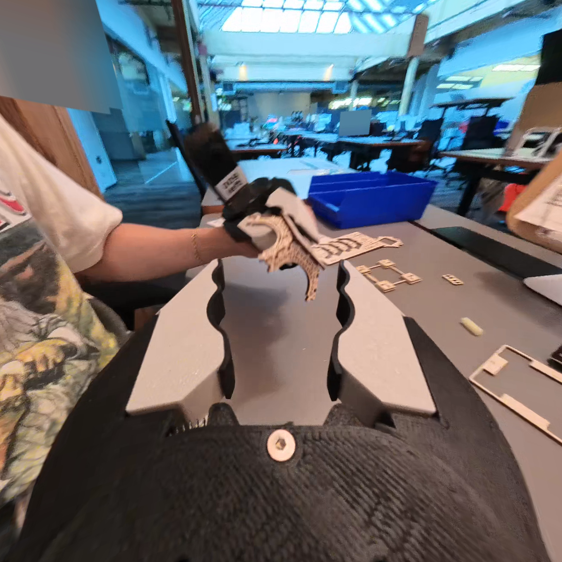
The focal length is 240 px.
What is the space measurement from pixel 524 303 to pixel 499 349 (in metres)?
0.141

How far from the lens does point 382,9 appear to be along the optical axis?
4.794 metres

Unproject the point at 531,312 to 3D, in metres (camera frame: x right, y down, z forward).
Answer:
(0.363, 0.046, 0.341)

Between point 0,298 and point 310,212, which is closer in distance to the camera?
point 0,298

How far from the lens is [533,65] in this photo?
4463 mm

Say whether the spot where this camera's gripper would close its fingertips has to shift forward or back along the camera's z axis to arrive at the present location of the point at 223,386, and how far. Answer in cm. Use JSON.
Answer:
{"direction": "back", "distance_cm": 7.9}

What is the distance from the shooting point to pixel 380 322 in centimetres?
8.7

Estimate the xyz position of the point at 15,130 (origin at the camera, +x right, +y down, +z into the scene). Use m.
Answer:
(-0.600, -0.341, 0.534)

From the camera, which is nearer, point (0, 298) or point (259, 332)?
point (0, 298)

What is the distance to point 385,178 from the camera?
793 mm

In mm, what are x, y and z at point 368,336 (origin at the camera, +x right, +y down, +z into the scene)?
(30, 19, 80)

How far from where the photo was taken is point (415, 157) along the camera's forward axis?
128.87 inches

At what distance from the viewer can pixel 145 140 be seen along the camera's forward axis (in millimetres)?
4952

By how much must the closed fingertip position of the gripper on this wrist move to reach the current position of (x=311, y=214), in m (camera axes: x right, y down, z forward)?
(0.097, -0.193, 0.585)

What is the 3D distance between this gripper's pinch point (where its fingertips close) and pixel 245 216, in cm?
14.2

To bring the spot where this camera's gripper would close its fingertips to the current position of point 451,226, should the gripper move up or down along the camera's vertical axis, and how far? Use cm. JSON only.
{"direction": "up", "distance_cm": 13.3}

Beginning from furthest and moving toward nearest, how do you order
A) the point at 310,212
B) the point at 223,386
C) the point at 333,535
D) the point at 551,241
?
1. the point at 310,212
2. the point at 551,241
3. the point at 223,386
4. the point at 333,535

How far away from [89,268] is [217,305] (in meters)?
0.379

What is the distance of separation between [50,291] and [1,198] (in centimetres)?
9.3

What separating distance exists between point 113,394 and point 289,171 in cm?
137.3

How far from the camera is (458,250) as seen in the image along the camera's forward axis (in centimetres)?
51.2

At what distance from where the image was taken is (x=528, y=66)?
4511 millimetres

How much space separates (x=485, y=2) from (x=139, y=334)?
26.071 ft

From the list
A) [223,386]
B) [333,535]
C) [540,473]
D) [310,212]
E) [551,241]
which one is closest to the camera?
[333,535]

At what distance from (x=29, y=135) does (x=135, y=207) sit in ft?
10.896

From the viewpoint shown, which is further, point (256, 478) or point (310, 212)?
point (310, 212)

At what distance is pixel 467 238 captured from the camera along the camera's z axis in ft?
1.829
